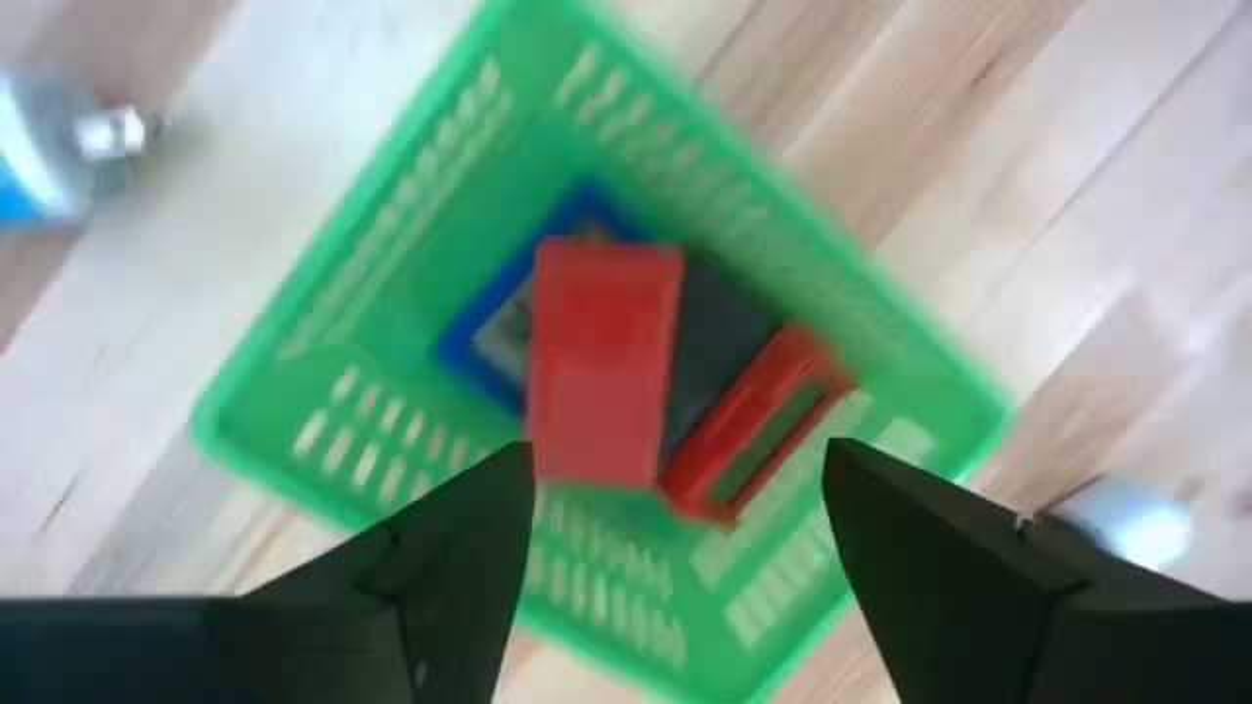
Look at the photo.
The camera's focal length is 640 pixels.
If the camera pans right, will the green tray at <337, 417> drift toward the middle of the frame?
No

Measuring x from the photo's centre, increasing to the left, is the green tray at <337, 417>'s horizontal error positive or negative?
Positive

